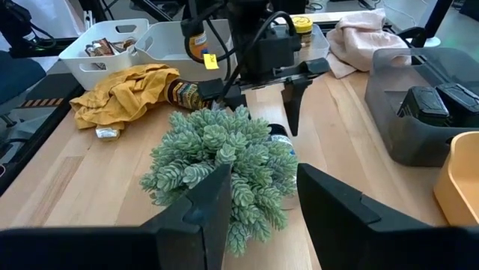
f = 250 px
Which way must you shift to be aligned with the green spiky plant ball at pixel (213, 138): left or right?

left

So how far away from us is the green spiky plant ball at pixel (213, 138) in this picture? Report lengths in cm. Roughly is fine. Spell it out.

twenty centimetres

